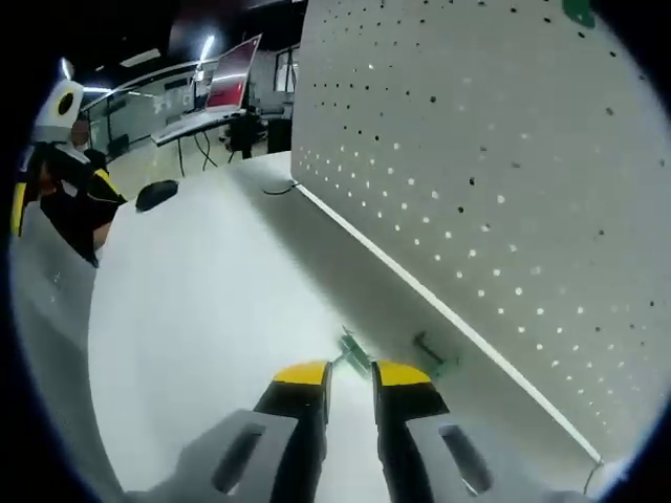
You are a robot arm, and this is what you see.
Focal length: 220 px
At what distance from the camera does the surface at (311, 139) appear? Answer in centimetres. Format: JSON
Answer:
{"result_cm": 28}
Please report how much more distance separates the camera from the surface at (429, 266) than from the surface at (490, 230). Answer in centimetres. Format: JSON
Answer:
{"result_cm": 6}
Give me the direct distance from the surface at (208, 296) to the surface at (178, 302). Answer in centimetres. Format: JSON
Answer:
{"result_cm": 4}
